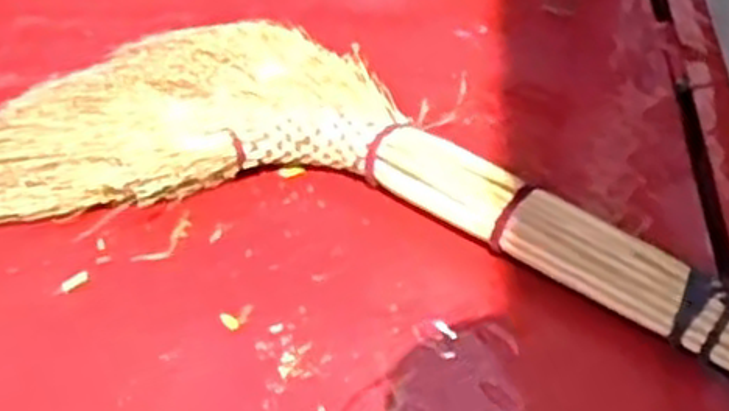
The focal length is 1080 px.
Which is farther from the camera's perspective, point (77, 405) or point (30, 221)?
point (30, 221)

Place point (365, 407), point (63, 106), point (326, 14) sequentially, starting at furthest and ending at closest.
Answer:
point (326, 14), point (63, 106), point (365, 407)

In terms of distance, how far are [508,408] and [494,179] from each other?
0.174 meters

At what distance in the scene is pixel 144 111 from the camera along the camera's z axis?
2.845 feet

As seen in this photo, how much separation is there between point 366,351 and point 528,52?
0.375 metres

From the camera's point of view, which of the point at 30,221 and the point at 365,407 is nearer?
the point at 365,407

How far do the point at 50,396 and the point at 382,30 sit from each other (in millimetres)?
499

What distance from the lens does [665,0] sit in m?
1.134

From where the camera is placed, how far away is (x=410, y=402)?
699 mm

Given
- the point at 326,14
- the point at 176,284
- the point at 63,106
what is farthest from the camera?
the point at 326,14

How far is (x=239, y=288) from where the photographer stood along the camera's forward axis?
0.771 m

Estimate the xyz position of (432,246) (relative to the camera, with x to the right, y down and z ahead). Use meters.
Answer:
(0.050, 0.030, 0.792)

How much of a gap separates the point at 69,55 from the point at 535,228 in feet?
1.639

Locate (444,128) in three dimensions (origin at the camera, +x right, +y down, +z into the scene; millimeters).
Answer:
(65, -63, 879)

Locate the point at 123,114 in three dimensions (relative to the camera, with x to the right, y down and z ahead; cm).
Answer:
(-19.3, -7.3, 86.4)

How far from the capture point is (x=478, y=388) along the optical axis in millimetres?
702

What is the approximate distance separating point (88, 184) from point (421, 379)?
299 mm

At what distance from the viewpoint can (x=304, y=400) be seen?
2.313 ft

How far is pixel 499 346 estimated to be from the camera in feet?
2.375

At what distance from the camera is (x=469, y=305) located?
74.8 cm

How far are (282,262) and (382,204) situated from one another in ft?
0.297

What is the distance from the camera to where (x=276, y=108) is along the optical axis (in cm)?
85.7

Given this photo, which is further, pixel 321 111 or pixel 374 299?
pixel 321 111
